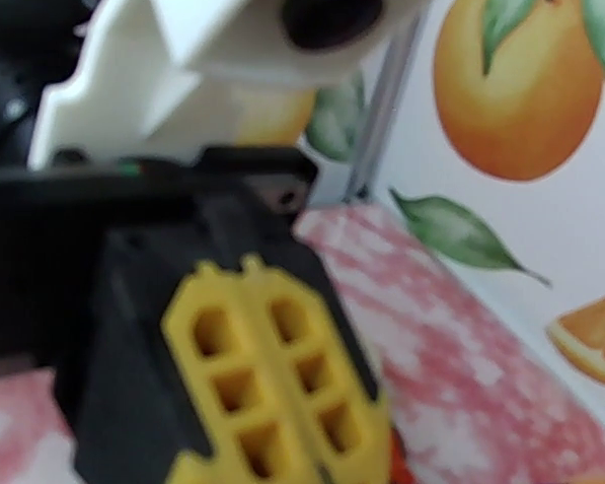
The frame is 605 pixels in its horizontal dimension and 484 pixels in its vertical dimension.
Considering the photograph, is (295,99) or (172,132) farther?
(295,99)

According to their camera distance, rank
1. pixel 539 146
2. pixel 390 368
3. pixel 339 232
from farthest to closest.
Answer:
pixel 339 232 > pixel 539 146 > pixel 390 368

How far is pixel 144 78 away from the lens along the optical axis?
139 mm

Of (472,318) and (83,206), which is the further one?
(472,318)

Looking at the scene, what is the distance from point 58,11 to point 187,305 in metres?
0.100

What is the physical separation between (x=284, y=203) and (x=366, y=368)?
0.188 feet

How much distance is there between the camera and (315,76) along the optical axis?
0.125 meters

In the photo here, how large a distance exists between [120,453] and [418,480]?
1.624ft

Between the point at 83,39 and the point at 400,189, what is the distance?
82.0cm

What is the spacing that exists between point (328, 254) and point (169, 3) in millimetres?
744

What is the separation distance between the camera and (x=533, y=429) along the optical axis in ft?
2.147

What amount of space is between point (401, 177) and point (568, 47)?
13.37 inches

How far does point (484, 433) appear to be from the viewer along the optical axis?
2.083 feet

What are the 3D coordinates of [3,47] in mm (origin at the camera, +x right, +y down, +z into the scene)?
(-90, -60, 183)

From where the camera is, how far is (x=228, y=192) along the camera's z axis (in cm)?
14.9

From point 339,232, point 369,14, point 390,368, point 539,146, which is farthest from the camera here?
point 339,232

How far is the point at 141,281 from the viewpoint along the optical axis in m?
0.121

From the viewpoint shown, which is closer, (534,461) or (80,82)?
(80,82)

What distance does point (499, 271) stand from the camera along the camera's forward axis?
83.5 cm

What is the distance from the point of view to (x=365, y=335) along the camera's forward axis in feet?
2.379

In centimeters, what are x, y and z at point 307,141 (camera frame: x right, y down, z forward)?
(0.7, -14.4, 96.6)

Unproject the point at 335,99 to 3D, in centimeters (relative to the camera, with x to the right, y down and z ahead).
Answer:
(4.6, -20.2, 94.9)

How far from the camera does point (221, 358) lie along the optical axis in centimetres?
12.0
